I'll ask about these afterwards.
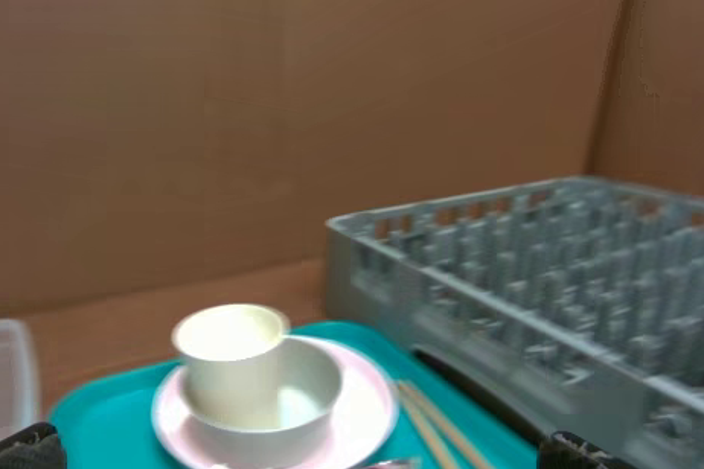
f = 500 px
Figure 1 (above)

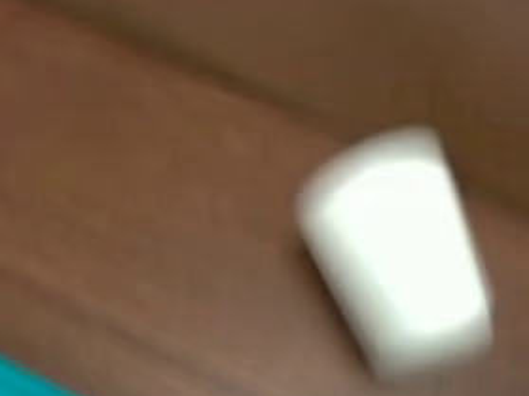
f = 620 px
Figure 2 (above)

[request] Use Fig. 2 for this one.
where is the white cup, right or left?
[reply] Right
